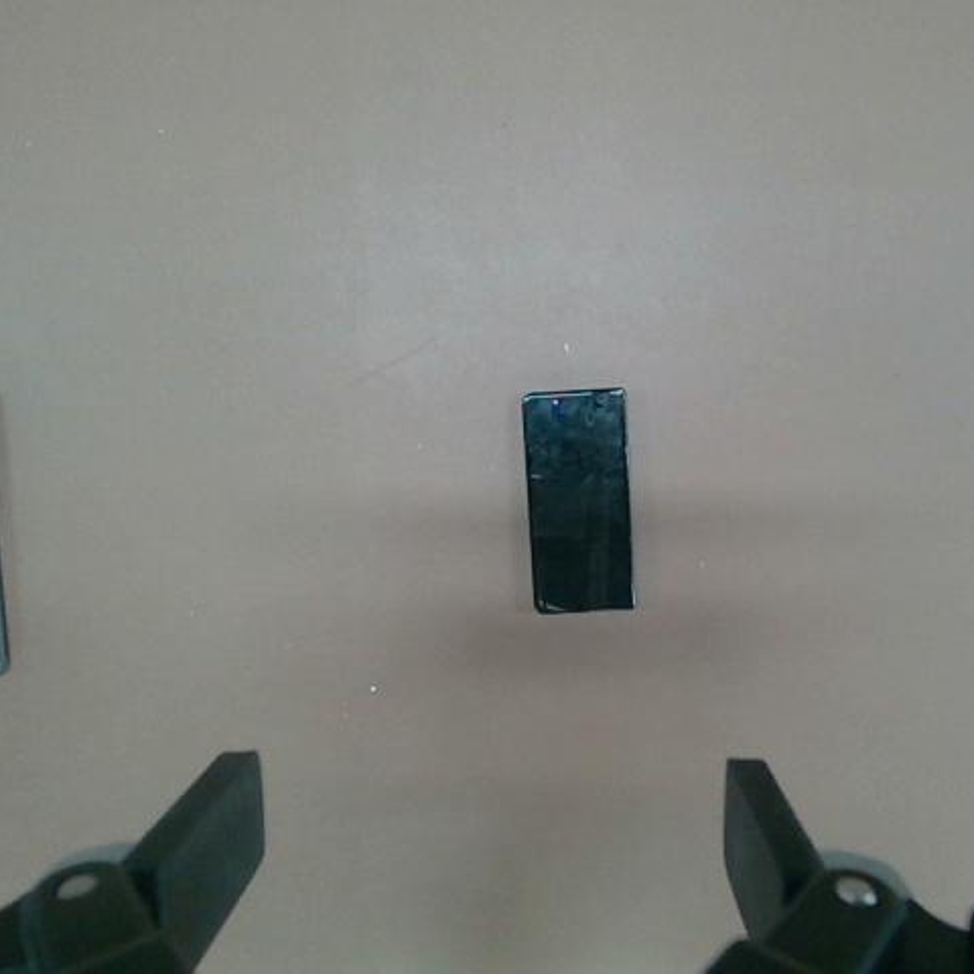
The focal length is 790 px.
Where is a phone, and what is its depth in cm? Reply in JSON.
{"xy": [577, 437], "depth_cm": 54.6}
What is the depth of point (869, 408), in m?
0.55
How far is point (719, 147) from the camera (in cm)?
52.4
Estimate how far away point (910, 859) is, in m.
0.60
